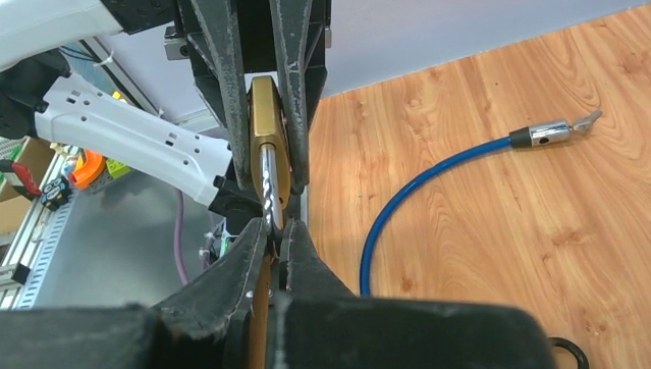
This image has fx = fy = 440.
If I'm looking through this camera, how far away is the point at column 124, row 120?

43.0 centimetres

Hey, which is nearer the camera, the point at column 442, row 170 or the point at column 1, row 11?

the point at column 1, row 11

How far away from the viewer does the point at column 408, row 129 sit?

62.4 centimetres

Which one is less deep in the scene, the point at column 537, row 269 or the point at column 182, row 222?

the point at column 537, row 269

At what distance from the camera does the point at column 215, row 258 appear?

59.7 centimetres

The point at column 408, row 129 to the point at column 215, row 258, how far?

32.3 centimetres

